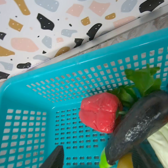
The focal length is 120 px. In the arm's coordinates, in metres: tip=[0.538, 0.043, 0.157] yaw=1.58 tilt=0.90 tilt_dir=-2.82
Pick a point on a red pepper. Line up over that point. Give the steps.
Red pepper: at (99, 112)
Where the gripper would land: (115, 144)
Offset right in the picture ≈ -0.025 m
Offset up in the picture ≈ 0.042 m
Picture right, in the arm's axes = (cos(yaw), sin(yaw)) = (cos(1.58), sin(1.58)) = (-0.009, 1.000)
Picture up, in the arm's axes = (-sin(yaw), cos(yaw)) = (-1.000, -0.009)
Move = offset right × picture right + offset up × picture up = -0.025 × (-0.009, 1.000) + 0.042 × (-1.000, -0.009) = (-0.042, -0.025) m
Goal = tip + move = (0.538, 0.043) + (-0.042, -0.025) = (0.496, 0.018) m
Length of the move = √((-0.042)² + (-0.025)²) = 0.049 m
Lined up already (within 0.02 m)? 0.049 ≥ 0.02, so no
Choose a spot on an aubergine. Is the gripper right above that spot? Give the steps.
Aubergine: at (140, 124)
Where the gripper would land: (115, 144)
Offset right in the picture ≈ 0.035 m
Offset up in the picture ≈ 0.022 m
Picture right, in the arm's axes = (cos(yaw), sin(yaw)) = (cos(1.58), sin(1.58)) = (-0.009, 1.000)
Picture up, in the arm's axes = (-sin(yaw), cos(yaw)) = (-1.000, -0.009)
Move = offset right × picture right + offset up × picture up = 0.035 × (-0.009, 1.000) + 0.022 × (-1.000, -0.009) = (-0.022, 0.035) m
Goal = tip + move = (0.538, 0.043) + (-0.022, 0.035) = (0.516, 0.078) m
Length of the move = √((-0.022)² + 0.035²) = 0.041 m
Lined up (within 0.02 m)? 0.041 ≥ 0.02, so no
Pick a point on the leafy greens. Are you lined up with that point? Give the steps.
Leafy greens: at (143, 79)
Where the gripper would land: (115, 144)
Offset right in the picture ≈ 0.046 m
Offset up in the picture ≈ 0.083 m
Picture right, in the arm's axes = (cos(yaw), sin(yaw)) = (cos(1.58), sin(1.58)) = (-0.009, 1.000)
Picture up, in the arm's axes = (-sin(yaw), cos(yaw)) = (-1.000, -0.009)
Move = offset right × picture right + offset up × picture up = 0.046 × (-0.009, 1.000) + 0.083 × (-1.000, -0.009) = (-0.083, 0.045) m
Goal = tip + move = (0.538, 0.043) + (-0.083, 0.045) = (0.455, 0.088) m
Length of the move = √((-0.083)² + 0.045²) = 0.094 m
Lined up (within 0.02 m)? 0.094 ≥ 0.02, so no
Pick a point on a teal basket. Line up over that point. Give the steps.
Teal basket: at (20, 89)
Where the gripper would land: (115, 144)
Offset right in the picture ≈ -0.168 m
Offset up in the picture ≈ 0.085 m
Picture right, in the arm's axes = (cos(yaw), sin(yaw)) = (cos(1.58), sin(1.58)) = (-0.009, 1.000)
Picture up, in the arm's axes = (-sin(yaw), cos(yaw)) = (-1.000, -0.009)
Move = offset right × picture right + offset up × picture up = -0.168 × (-0.009, 1.000) + 0.085 × (-1.000, -0.009) = (-0.083, -0.169) m
Goal = tip + move = (0.538, 0.043) + (-0.083, -0.169) = (0.455, -0.126) m
Length of the move = √((-0.083)² + (-0.169)²) = 0.188 m
Lined up already (within 0.02 m)? 0.188 ≥ 0.02, so no
